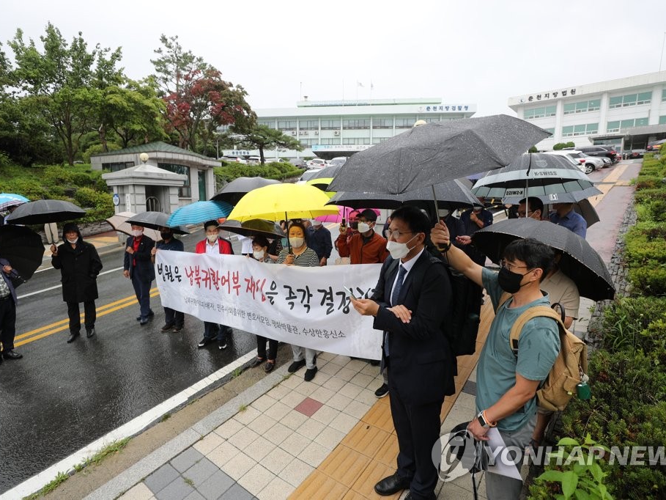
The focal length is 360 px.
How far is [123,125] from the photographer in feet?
71.3

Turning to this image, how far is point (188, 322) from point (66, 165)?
69.4 ft

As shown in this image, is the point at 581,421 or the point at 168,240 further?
the point at 168,240

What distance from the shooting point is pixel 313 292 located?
14.2 ft

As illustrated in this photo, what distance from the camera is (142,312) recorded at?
260 inches

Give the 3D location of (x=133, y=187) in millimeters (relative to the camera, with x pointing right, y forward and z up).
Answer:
(-8646, 15460, 2717)

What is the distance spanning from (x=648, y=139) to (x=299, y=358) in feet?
192

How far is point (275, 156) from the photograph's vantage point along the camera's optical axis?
6934 centimetres

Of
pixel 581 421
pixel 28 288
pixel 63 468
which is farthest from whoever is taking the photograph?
pixel 28 288

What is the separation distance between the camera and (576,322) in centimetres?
557

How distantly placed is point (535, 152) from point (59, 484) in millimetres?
6320

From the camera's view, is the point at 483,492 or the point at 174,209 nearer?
the point at 483,492

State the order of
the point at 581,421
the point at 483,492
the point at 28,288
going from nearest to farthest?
the point at 581,421 < the point at 483,492 < the point at 28,288

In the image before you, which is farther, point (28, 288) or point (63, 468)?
point (28, 288)

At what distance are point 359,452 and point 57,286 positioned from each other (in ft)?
30.5

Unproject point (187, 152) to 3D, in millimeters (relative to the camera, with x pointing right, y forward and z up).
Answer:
(-8727, 21467, 5883)

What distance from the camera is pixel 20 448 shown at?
3.60m

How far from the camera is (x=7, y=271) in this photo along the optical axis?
5276 mm

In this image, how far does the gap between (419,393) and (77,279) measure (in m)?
6.01

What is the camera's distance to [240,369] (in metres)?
4.87

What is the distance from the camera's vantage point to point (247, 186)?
6.08m

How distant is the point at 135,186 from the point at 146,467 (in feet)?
48.9

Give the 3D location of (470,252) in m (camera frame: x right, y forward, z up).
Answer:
(1.99, 5.23, -0.04)
